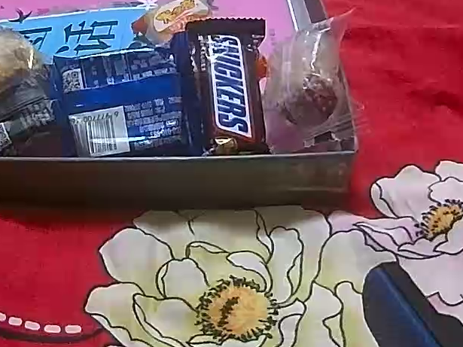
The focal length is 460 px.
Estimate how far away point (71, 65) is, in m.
0.211
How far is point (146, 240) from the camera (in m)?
0.202
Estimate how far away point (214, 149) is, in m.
0.208
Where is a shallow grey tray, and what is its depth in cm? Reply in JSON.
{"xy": [318, 177], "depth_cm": 19.9}
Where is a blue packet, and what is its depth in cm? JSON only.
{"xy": [126, 101], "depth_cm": 20.9}
